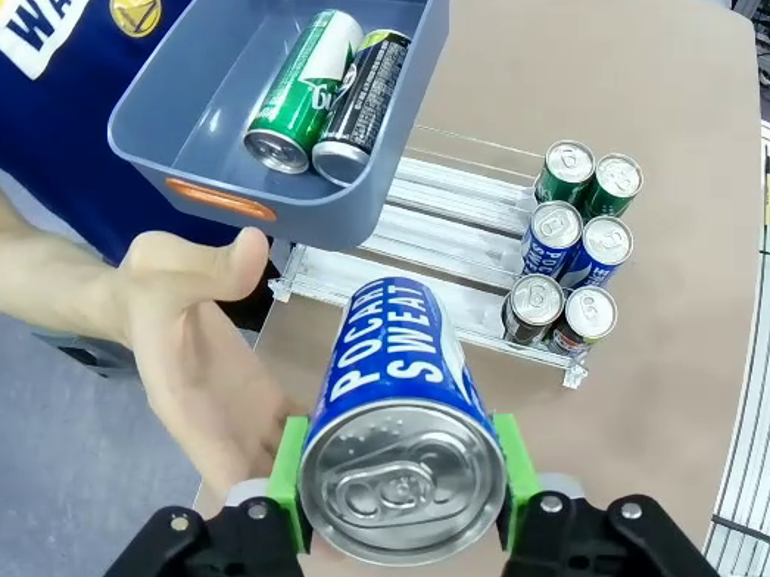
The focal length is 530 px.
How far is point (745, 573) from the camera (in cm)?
58.6
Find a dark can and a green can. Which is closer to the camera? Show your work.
Dark can: pixel (354, 124), depth ≈ 36.2 cm
Green can: pixel (564, 180), depth ≈ 51.7 cm
Depths: 36.2 < 51.7
Closer to the camera: dark can
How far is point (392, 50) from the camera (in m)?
0.387
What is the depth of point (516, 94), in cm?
72.3
